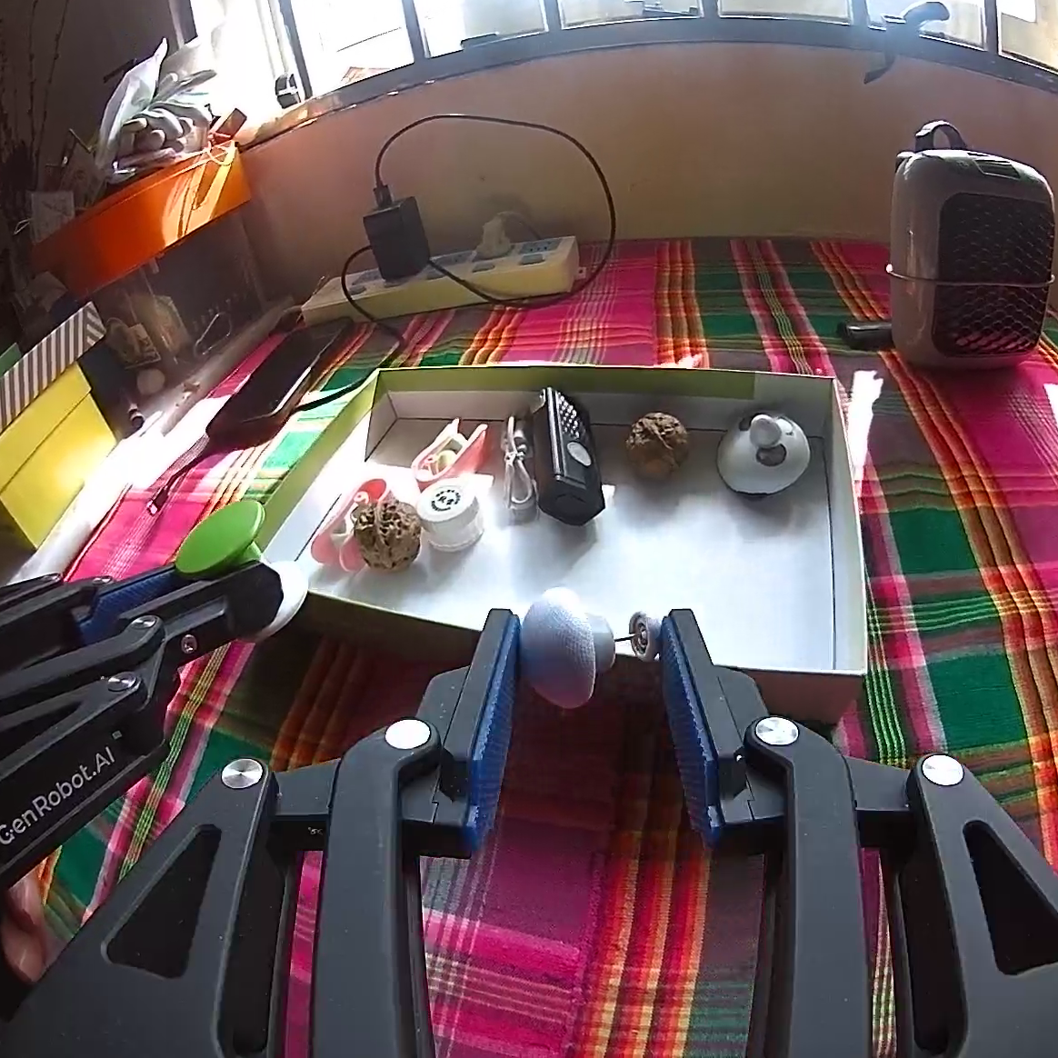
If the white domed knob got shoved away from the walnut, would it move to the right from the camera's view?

Yes.

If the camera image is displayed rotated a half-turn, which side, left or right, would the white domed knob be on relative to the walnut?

Left.

